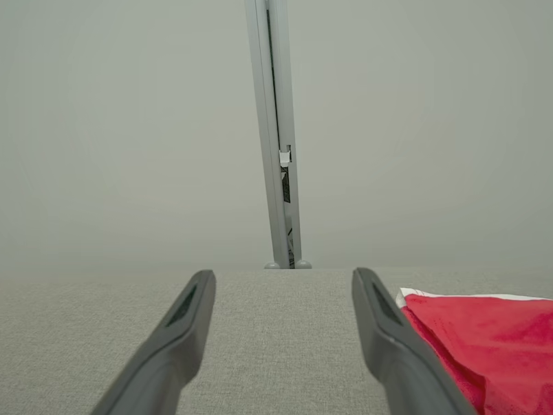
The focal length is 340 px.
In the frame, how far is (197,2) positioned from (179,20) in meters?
0.046

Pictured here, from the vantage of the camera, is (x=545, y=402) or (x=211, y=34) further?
(x=211, y=34)

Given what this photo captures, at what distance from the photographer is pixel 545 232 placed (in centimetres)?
66.8

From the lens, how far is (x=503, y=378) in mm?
182

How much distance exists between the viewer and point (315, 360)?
0.922 ft

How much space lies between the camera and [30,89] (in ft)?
2.418

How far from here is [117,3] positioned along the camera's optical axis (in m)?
0.682

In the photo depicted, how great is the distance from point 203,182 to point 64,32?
0.393 meters

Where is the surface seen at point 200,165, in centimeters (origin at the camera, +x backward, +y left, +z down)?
(-74.6, 16.3, -8.9)

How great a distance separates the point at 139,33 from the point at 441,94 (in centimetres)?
58.3

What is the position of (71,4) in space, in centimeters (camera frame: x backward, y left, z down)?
(-69.0, 39.3, -38.9)

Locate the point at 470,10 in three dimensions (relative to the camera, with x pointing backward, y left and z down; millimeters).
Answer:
(-614, -335, -339)

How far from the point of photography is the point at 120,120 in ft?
2.433

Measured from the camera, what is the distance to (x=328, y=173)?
28.14 inches

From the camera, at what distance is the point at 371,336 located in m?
0.083

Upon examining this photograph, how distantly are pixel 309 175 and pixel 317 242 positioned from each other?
0.487 ft

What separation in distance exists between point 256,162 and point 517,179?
1.699 feet

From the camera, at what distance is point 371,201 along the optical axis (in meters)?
0.713

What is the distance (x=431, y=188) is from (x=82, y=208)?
77.4cm

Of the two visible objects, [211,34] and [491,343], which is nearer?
[491,343]

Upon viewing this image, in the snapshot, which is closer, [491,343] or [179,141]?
[491,343]
